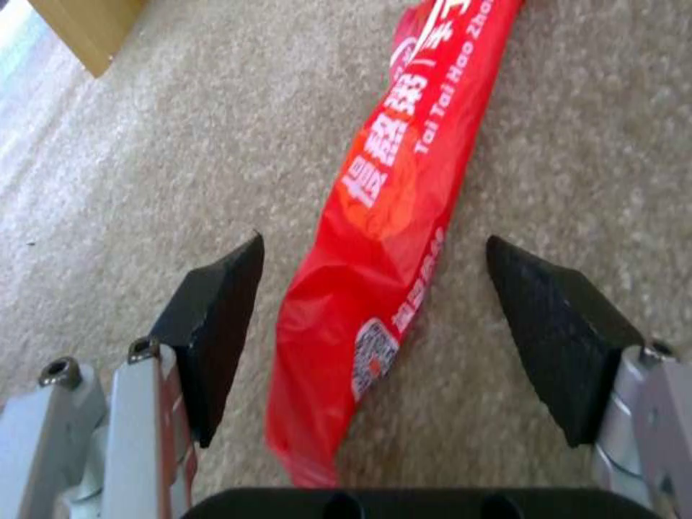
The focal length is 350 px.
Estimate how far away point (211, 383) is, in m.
0.097
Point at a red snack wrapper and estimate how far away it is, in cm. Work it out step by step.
Position in the image: (357, 290)
Endpoints: (325, 207), (438, 254)
Apparent span = sqrt((438 - 325)**2 + (254 - 207)**2) = 122 px
Real span ~ 4.3 cm
Distance from the camera = focal length * real span / apparent span = 350 * 4.3 / 122 = 12.3 cm
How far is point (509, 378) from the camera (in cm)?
12.0
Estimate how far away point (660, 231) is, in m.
0.113
